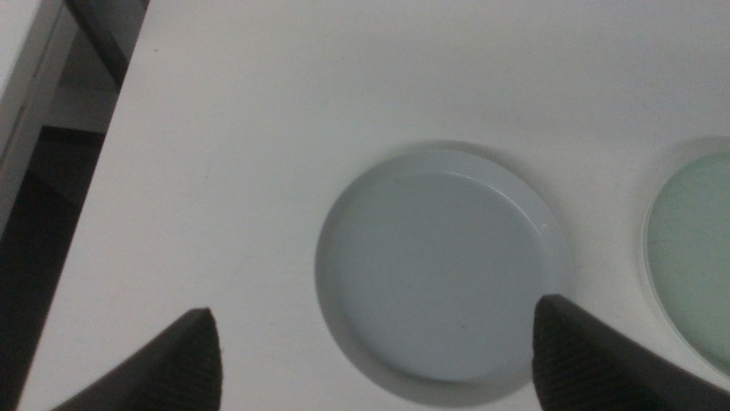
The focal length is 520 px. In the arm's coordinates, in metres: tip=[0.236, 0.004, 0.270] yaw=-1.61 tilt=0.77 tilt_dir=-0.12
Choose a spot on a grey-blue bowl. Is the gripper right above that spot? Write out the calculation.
Grey-blue bowl: at (439, 268)
Spot straight below the gripper: (355, 388)
Gap right in the image ≈ 0.064 m
Gap up in the image ≈ 0.080 m
Image right, in the arm's axes = (cos(yaw), sin(yaw)) = (cos(-1.61), sin(-1.61)) = (-0.039, -0.999)
Image up, in the arm's axes = (-sin(yaw), cos(yaw)) = (0.999, -0.039)
Move = gap right · image right + gap up · image up = 0.064 · (-0.039, -0.999) + 0.080 · (0.999, -0.039) = (0.077, -0.067) m
Target = tip + move = (0.236, 0.004) + (0.077, -0.067) = (0.313, -0.063) m
Distance to move = √(0.077² + (-0.067)²) = 0.102 m
Lined up (within 0.02 m)? 0.102 ≥ 0.02, so no
